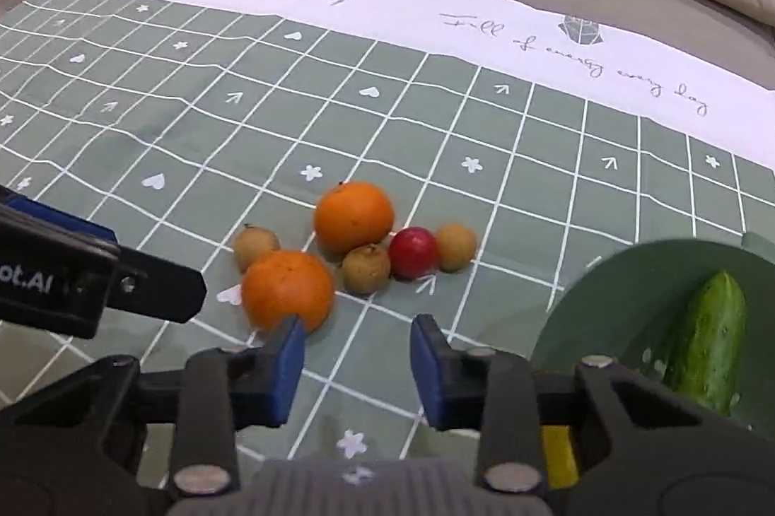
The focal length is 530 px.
Prompt: In a mirrored copy of this image, which would be further left, the cucumber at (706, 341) or the small orange at (282, 284)?
A: the small orange B: the cucumber
Response: B: the cucumber

Prompt: If a tool must reach the small orange at (282, 284) from the side not facing the cucumber, is that left or right, from the camera's view?
A: left B: right
Response: A: left

